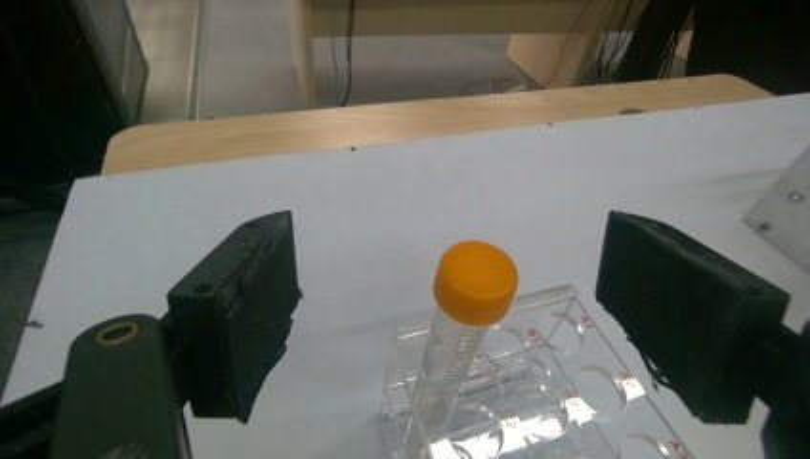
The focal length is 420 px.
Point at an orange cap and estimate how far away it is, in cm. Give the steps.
Location: (476, 272)
Opposite edges: (462, 323), (488, 243)
Span in pixels = √((488 - 462)² + (323 - 243)²) = 84 px
True span ≈ 2.3 cm
Depth = focal length · true span / span in pixels = 420 · 2.3 / 84 = 11.5 cm
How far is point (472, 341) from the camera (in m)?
0.12
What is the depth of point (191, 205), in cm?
28.3
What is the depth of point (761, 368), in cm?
7.0
